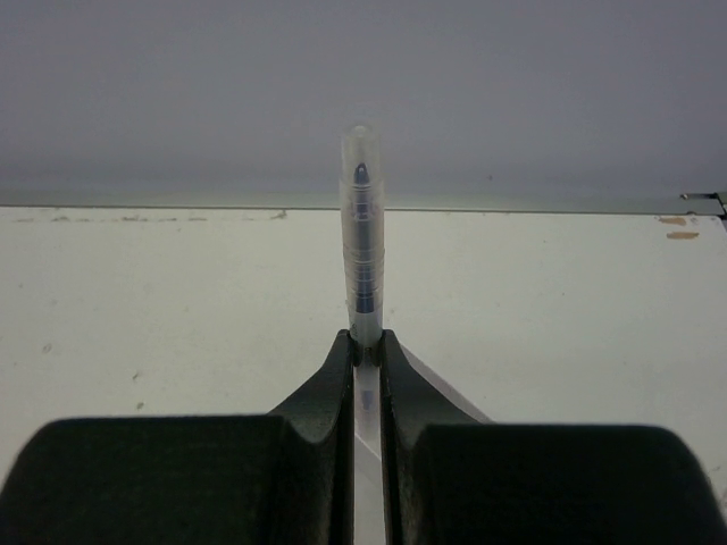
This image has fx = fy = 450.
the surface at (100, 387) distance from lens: 365 millimetres.
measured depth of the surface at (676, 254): 425 millimetres.
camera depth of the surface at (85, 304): 407 millimetres.
